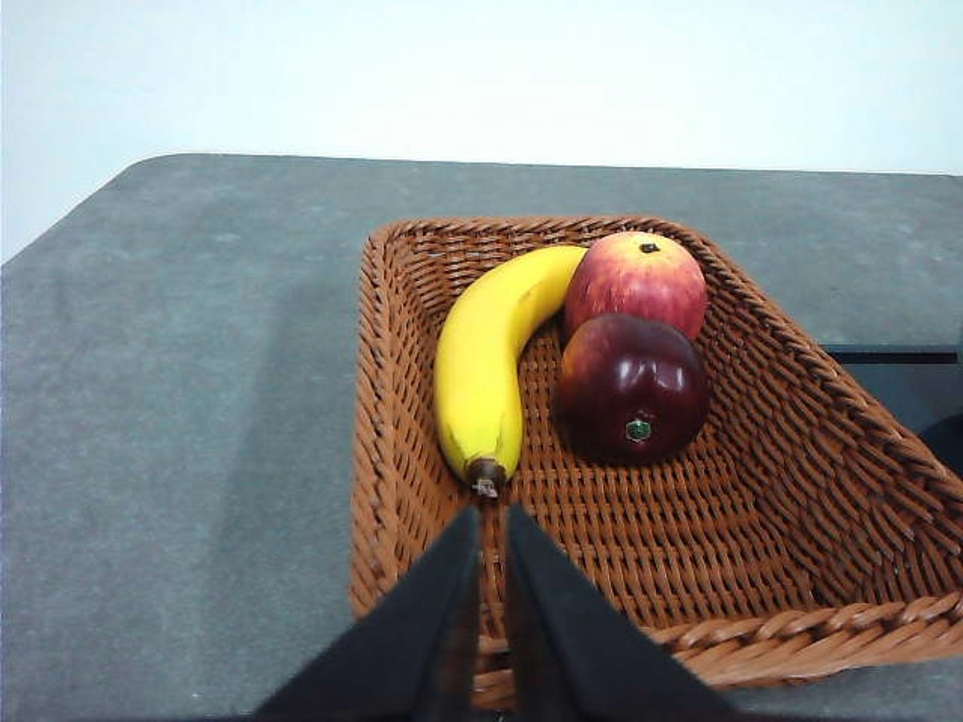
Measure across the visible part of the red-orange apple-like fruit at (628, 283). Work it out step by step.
Actual span ≈ 6.5 cm
Opposite edges: (571, 283), (705, 284)
Apparent span = sqrt((705 - 571)^2 + (284 - 283)^2) = 134 px
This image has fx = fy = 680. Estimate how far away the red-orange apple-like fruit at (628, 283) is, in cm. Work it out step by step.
Depth = focal length * actual span / apparent span = 680 * 6.5 / 134 = 33.0 cm
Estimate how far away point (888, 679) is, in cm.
23.3
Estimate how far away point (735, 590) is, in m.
0.248
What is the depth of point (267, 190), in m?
0.607
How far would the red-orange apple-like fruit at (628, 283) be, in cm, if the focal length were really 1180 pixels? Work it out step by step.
Depth = focal length * actual span / apparent span = 1180 * 6.5 / 134 = 57.2 cm
